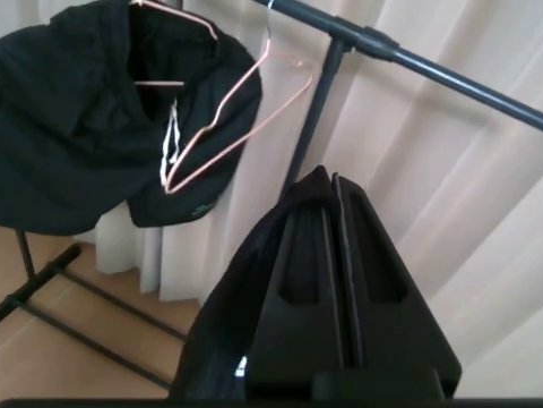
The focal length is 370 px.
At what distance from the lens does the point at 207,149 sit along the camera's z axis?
2.574ft

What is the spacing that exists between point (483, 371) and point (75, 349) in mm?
1277

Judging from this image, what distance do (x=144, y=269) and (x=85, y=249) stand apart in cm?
36.8

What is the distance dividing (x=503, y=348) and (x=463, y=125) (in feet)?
2.067

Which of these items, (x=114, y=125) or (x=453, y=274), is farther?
(x=453, y=274)

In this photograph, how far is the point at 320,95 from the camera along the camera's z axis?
0.532 meters

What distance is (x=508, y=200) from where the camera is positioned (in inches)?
27.18

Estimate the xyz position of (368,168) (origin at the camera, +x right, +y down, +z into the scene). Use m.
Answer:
(0.226, -0.083, 0.845)

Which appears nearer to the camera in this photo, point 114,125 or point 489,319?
point 114,125

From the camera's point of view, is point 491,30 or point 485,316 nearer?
point 491,30

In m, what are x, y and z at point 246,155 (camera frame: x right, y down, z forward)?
(-0.058, -0.115, 0.889)

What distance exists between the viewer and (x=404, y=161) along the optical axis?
767 millimetres

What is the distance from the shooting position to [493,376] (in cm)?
97.6

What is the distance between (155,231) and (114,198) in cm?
40.9

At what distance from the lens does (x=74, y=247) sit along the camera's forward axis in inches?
60.23

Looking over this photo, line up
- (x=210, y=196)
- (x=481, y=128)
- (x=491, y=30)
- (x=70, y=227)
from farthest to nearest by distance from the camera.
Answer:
(x=210, y=196) > (x=70, y=227) > (x=481, y=128) > (x=491, y=30)

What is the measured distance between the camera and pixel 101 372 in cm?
124.3

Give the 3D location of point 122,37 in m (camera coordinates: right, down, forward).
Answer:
(-0.225, -0.253, 0.581)

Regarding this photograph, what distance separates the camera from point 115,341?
52.03 inches

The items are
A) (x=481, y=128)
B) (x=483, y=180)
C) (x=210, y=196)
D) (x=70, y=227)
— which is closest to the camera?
(x=481, y=128)

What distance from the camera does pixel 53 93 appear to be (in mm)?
584

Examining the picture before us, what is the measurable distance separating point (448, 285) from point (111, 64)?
2.751 feet

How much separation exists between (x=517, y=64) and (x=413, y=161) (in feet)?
0.852
